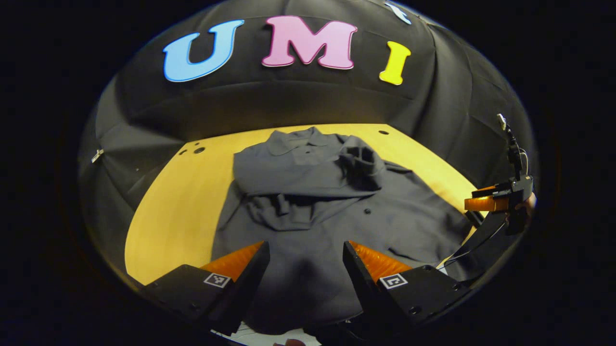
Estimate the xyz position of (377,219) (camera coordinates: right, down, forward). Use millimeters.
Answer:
(129, 91, 251)

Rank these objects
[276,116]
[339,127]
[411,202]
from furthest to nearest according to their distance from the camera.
[339,127], [276,116], [411,202]

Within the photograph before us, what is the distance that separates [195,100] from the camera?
16.74 inches

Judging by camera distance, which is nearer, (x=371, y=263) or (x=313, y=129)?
(x=371, y=263)

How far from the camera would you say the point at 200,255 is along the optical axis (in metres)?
0.18

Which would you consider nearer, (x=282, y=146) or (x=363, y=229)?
(x=363, y=229)

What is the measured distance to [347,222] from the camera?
250 mm

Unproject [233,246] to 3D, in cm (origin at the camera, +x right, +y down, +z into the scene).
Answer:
(-12.0, 13.0, 20.6)

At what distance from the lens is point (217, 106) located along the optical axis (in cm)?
49.6

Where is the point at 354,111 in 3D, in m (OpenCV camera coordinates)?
(0.235, -0.363, 0.680)

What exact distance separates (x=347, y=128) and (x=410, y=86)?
0.50 metres

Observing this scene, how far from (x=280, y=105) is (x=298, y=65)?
214mm

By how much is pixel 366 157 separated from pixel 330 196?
114 millimetres

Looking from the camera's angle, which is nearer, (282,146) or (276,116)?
(282,146)

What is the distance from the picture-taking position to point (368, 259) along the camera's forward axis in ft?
0.32

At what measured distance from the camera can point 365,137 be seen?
61.0cm

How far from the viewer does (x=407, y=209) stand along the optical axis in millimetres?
278

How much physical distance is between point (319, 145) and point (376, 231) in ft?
1.23

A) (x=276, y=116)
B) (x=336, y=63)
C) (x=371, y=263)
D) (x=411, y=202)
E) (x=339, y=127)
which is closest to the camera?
(x=371, y=263)

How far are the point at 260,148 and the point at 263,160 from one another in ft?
0.26

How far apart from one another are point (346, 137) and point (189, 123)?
2.260 feet

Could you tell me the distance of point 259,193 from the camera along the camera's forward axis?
245 mm

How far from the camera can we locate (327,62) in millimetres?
442
